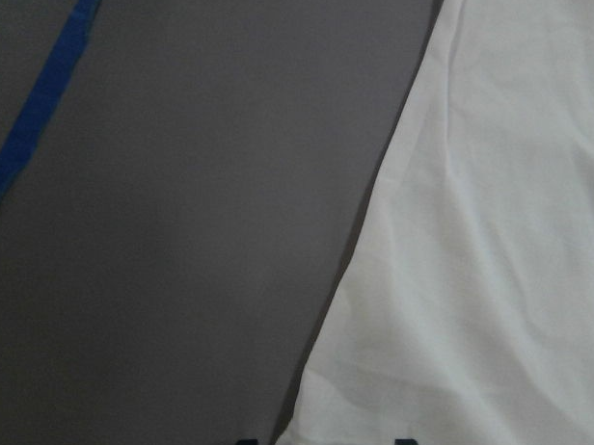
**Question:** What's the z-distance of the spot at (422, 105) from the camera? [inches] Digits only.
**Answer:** 7.5

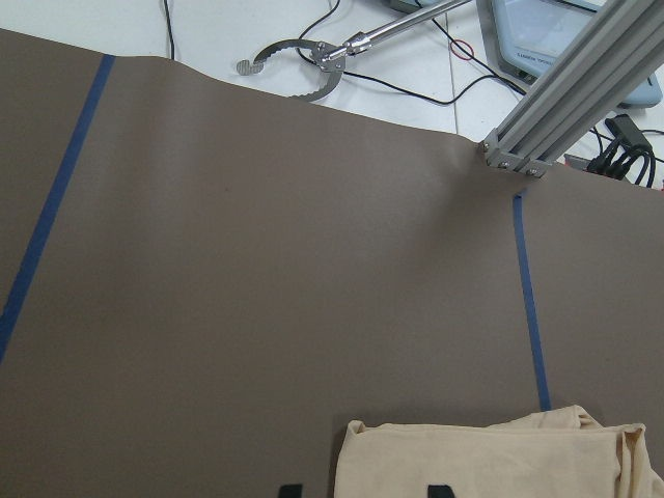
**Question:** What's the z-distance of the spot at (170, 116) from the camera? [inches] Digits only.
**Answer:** 16.3

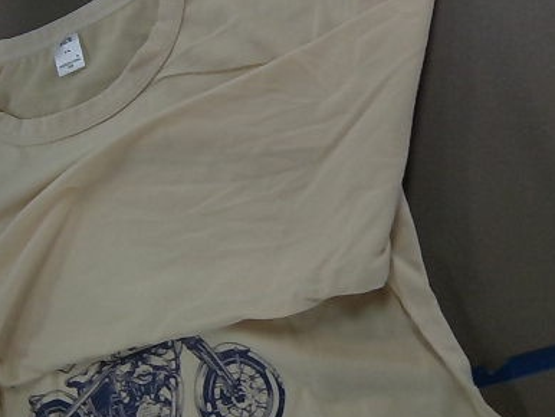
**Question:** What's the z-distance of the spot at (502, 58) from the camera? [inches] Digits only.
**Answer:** 13.3

